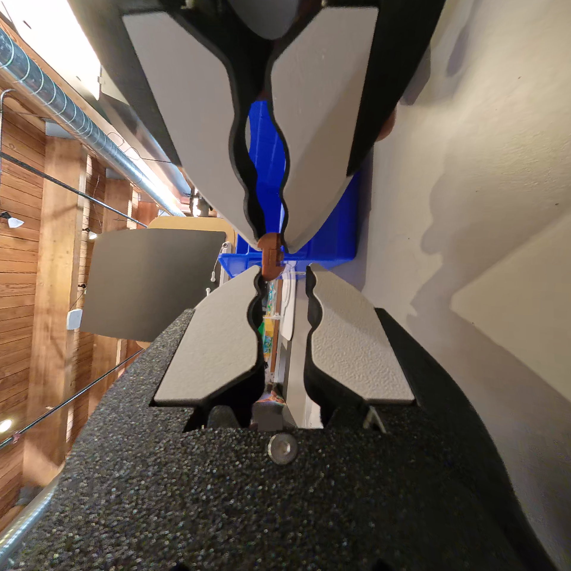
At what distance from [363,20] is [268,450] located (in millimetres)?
100

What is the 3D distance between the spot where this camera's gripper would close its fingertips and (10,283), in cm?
386.8

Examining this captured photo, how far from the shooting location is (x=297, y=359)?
43.4 cm

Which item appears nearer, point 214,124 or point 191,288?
point 214,124

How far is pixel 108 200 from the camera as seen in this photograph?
4.117m

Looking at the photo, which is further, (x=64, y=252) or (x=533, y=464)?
(x=64, y=252)

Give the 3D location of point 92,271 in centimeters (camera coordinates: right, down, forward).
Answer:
(-55.3, -4.0, 68.6)

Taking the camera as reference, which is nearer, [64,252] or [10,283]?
[10,283]

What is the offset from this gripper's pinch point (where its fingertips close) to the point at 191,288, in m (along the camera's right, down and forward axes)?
(-0.230, 0.017, 0.448)

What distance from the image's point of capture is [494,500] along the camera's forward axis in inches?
1.80

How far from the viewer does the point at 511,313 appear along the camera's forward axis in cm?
9.4

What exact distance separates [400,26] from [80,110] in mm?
3411

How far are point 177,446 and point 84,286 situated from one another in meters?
4.721

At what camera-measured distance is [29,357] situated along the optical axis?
2.901 meters

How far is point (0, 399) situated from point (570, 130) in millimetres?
4266

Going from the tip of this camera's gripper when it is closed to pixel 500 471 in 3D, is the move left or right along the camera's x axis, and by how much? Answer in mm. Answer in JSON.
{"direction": "right", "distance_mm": 45}

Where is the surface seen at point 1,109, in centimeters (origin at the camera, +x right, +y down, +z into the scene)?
(-273.3, -169.3, 230.9)

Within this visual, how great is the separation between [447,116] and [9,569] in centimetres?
366.3

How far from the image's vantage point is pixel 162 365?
0.072 m

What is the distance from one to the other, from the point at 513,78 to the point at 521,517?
15.1 cm

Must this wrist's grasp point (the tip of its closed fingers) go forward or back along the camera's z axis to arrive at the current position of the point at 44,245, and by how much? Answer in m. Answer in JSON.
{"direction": "forward", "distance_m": 2.770}

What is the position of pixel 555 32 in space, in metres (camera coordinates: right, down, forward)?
(0.099, -0.092, 0.087)

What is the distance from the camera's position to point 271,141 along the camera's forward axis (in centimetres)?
35.7

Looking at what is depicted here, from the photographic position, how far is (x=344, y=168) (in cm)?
8.5

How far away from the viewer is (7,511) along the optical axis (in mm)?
2790

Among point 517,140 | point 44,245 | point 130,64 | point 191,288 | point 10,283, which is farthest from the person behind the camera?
point 44,245

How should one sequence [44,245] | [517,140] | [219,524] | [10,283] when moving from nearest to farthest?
[219,524] < [517,140] < [10,283] < [44,245]
